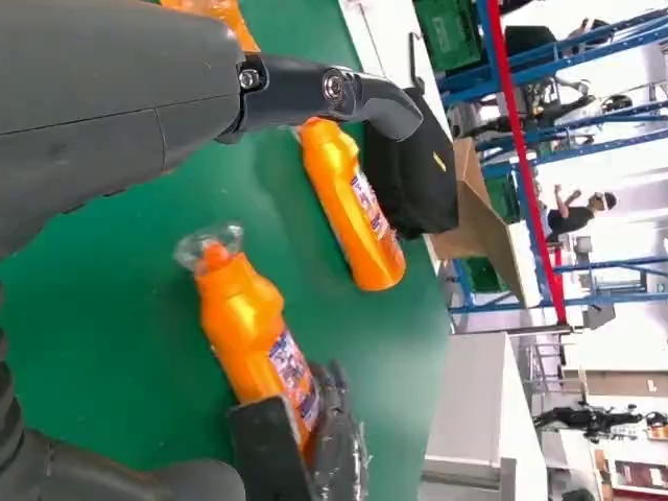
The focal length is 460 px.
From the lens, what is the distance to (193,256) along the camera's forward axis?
0.372m

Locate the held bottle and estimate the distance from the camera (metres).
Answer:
(256, 325), 0.384 metres

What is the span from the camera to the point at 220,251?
1.224 feet

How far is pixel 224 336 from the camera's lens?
0.382m

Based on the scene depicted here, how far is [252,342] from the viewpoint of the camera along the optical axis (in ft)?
1.259
